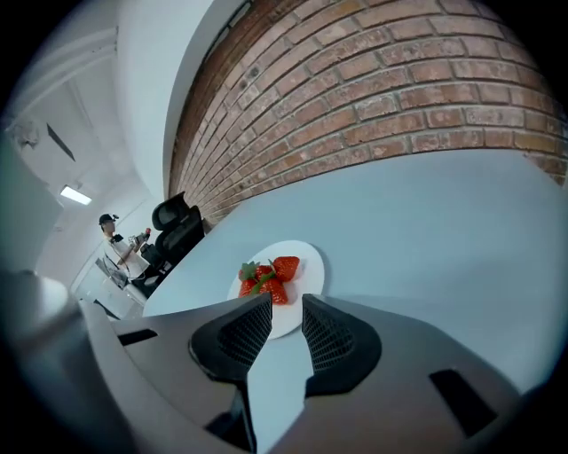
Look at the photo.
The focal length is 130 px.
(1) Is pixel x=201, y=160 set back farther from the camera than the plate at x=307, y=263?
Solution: Yes.
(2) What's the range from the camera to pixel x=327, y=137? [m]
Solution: Approximately 0.363 metres.
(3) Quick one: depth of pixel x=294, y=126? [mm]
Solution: Approximately 388 millimetres.
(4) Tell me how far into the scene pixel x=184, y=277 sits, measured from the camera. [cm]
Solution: Approximately 38.5 centimetres.
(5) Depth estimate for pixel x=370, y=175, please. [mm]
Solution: Approximately 282 millimetres.
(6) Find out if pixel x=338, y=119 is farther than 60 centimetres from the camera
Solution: No.
